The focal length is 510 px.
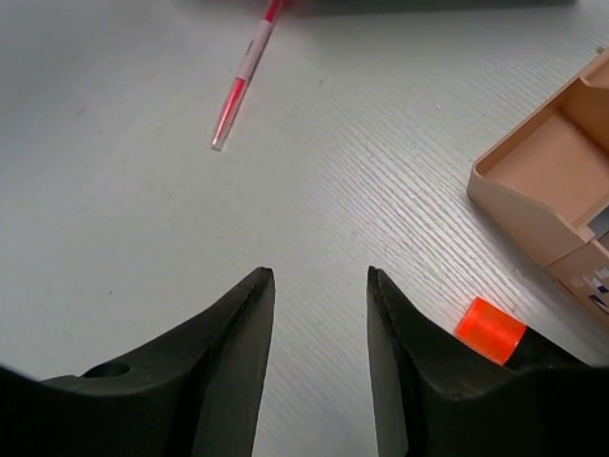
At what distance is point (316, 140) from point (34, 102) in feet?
0.771

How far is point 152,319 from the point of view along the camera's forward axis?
13.60 inches

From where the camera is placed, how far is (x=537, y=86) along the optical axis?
318mm

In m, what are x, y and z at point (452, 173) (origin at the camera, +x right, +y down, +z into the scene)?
(0.096, -0.035, 0.319)

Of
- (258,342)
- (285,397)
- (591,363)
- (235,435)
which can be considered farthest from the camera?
(285,397)

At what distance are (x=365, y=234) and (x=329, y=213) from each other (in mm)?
28

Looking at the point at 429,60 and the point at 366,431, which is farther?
the point at 429,60

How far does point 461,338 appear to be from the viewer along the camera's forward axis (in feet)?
0.944

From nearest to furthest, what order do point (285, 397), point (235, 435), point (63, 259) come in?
point (235, 435)
point (285, 397)
point (63, 259)

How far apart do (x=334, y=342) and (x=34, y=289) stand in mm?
222

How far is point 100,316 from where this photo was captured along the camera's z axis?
0.355 metres

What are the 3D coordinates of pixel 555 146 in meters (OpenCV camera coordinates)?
(0.158, -0.051, 0.304)

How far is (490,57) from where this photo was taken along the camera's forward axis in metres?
0.330

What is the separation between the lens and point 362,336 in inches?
12.19

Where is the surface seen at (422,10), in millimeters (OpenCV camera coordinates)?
(84, -155, 349)

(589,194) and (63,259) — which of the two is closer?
(589,194)

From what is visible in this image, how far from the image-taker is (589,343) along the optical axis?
0.910 feet

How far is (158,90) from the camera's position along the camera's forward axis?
38.5 cm

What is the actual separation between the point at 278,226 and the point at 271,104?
0.090 m

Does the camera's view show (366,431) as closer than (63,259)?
Yes

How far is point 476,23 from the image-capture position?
13.29 inches

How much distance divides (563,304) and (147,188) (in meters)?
0.287

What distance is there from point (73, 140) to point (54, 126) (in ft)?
0.074
